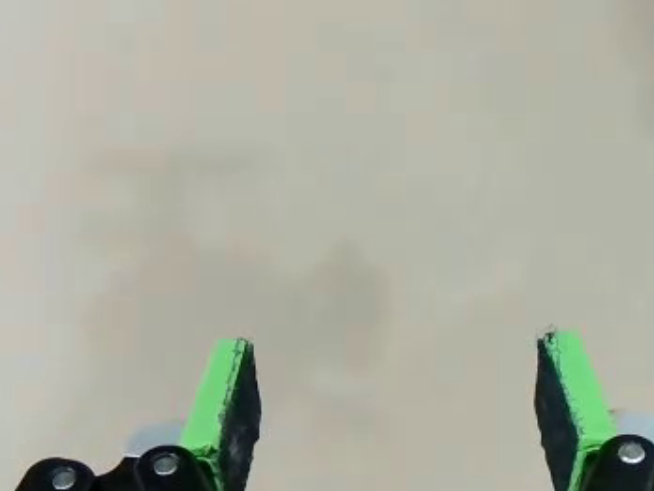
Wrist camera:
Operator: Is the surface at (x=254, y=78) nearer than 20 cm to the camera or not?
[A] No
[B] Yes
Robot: [A] No
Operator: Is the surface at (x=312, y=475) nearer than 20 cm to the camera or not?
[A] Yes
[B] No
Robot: [B] No
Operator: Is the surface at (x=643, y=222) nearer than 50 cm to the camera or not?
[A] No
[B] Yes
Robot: [B] Yes
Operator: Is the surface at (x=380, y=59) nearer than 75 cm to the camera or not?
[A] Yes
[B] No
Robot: [A] Yes
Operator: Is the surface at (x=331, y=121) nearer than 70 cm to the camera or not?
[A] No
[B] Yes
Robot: [B] Yes
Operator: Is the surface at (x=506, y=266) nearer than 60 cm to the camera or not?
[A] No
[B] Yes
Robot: [B] Yes
